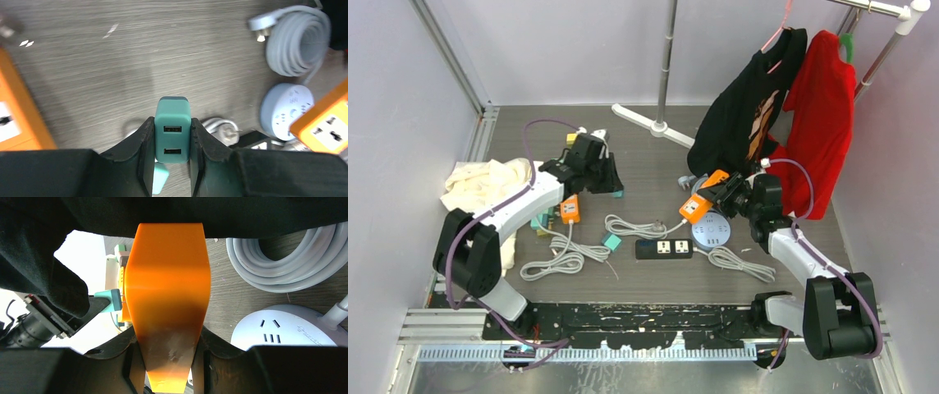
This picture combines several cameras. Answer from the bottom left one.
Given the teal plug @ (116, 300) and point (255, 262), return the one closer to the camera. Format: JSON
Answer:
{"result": "point (255, 262)"}
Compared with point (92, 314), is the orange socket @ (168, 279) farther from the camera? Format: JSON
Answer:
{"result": false}
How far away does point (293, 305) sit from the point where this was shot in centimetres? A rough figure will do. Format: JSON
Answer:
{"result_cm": 17}
